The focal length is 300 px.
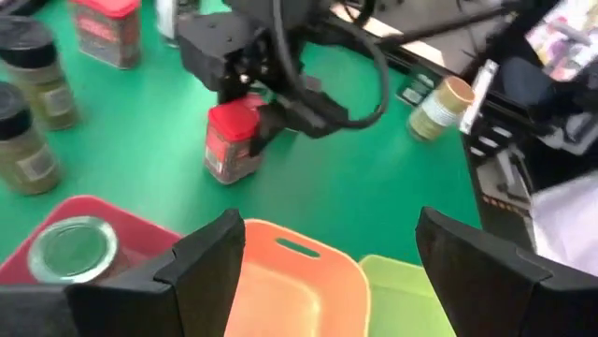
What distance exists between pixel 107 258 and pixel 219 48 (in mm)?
157

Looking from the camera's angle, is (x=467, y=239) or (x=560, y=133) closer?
(x=467, y=239)

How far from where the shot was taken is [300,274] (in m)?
0.317

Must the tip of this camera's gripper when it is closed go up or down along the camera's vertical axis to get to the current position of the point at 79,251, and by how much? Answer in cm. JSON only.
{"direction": "down", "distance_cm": 3.0}

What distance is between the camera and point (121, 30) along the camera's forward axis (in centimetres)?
36.0

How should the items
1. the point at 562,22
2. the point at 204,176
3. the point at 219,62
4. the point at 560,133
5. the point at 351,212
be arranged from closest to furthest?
the point at 219,62, the point at 204,176, the point at 351,212, the point at 560,133, the point at 562,22

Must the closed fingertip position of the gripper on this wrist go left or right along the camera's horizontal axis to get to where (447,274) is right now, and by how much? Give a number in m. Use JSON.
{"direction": "right", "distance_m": 0.031}

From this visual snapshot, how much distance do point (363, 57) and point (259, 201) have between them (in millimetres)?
429

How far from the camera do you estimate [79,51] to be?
39.4cm

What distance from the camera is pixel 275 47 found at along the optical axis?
0.780 feet

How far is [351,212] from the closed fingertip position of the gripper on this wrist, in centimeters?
31.3

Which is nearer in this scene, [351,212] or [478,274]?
[478,274]

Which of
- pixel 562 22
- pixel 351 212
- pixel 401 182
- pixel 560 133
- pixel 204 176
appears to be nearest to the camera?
pixel 204 176

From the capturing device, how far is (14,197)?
0.282 metres

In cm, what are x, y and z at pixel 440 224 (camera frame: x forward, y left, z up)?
(8.9, -4.1, -1.6)

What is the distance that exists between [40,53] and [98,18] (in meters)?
0.117

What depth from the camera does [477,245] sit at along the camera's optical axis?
0.243 feet

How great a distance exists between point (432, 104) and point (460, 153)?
0.145 meters

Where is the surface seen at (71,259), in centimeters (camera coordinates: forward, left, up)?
(17.9, 13.8, -5.3)

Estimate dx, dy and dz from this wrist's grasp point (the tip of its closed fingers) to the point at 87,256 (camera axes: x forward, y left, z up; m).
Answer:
(0.074, 0.142, -0.033)

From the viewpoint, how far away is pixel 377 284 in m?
0.363

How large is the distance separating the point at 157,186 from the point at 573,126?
2.197m

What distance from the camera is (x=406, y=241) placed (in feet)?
1.387

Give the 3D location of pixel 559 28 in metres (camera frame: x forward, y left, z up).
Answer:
(2.375, -2.041, 1.131)

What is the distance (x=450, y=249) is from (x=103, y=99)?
41.9 centimetres

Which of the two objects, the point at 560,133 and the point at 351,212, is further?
the point at 560,133

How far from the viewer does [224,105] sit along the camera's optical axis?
1.013 ft
